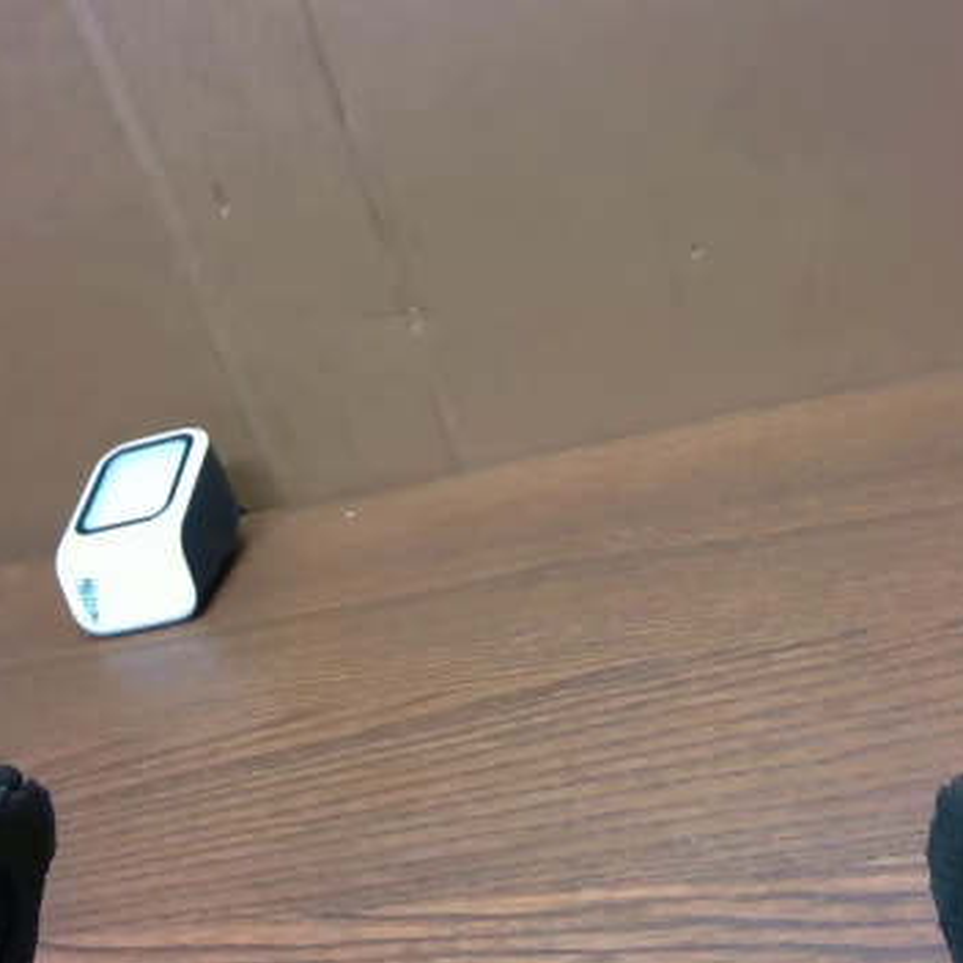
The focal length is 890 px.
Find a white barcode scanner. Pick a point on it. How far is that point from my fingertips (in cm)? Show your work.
Where the fingertips would meet: at (505, 815), depth ≈ 9.5 cm
White barcode scanner: at (146, 547), depth ≈ 54.7 cm
Forward = object depth - fingertip depth = 54.7 - 9.5 = 45.2 cm
Right of the fingertips ≈ -22.2 cm
Down from the fingertips ≈ 0.1 cm
Distance = √(forward² + right² + down²) = √(45.2² + (-22.2)² + 0.1²) = 50.4 cm
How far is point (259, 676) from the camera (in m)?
0.486
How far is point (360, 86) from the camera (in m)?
0.550
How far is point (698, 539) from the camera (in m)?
0.484
